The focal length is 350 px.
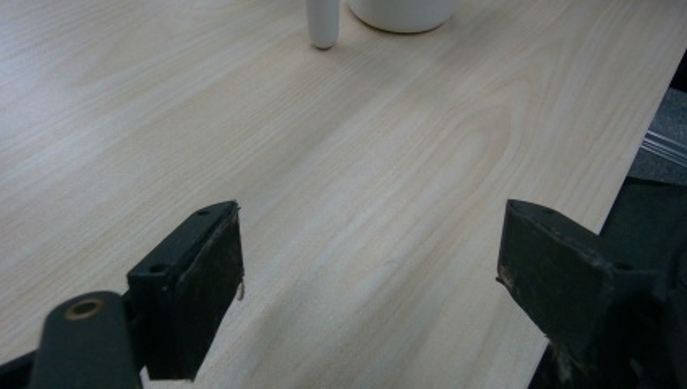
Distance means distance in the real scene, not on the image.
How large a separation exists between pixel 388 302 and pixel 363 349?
18mm

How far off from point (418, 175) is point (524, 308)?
3.24 inches

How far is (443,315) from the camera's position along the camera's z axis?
124mm

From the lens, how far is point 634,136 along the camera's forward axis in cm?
17.5

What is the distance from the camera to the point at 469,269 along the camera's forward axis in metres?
0.134

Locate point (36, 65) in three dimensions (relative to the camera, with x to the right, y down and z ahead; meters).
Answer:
(-0.170, -0.071, 0.193)

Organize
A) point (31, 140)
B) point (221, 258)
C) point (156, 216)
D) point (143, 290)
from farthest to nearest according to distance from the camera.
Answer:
1. point (31, 140)
2. point (156, 216)
3. point (221, 258)
4. point (143, 290)

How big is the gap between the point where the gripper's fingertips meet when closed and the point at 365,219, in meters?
0.031

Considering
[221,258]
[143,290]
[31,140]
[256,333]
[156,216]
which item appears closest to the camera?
[143,290]

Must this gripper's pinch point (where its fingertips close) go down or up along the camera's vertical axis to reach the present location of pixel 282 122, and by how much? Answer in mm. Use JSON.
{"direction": "up", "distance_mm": 43}

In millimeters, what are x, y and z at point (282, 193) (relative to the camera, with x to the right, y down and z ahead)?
(-26, 0, 150)

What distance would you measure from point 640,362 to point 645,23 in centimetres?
27.2

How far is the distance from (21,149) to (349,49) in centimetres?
17.1

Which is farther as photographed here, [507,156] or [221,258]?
[507,156]

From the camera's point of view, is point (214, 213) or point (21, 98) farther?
point (21, 98)

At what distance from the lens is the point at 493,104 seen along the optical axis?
0.186 meters

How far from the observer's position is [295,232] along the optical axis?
141 mm

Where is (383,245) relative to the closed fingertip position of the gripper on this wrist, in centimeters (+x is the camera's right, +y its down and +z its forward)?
(0.6, 1.2, 2.5)

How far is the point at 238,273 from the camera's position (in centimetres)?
9.6

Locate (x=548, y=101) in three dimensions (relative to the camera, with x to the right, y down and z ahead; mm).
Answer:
(110, -50, 188)

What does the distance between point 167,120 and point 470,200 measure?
0.148 m

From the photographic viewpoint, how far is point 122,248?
13.4 cm

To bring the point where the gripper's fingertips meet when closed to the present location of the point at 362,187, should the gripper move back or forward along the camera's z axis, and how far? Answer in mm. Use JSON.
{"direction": "forward", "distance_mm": 40}

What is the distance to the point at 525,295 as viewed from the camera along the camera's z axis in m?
0.084

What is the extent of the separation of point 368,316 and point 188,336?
0.069 metres

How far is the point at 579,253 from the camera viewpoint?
2.65 inches
